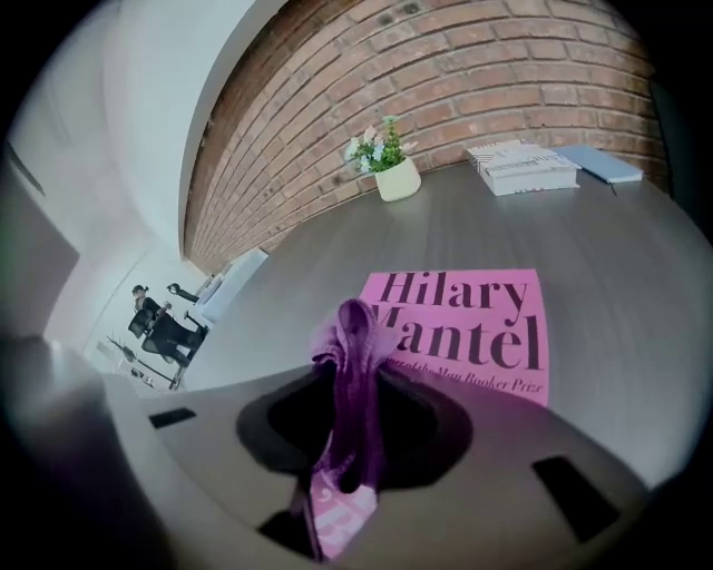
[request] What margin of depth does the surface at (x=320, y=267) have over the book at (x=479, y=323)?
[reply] 9.6 in
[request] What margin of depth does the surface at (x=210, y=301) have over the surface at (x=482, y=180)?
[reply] 22.6 in
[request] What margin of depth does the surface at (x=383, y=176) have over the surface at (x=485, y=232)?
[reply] 6.8 in
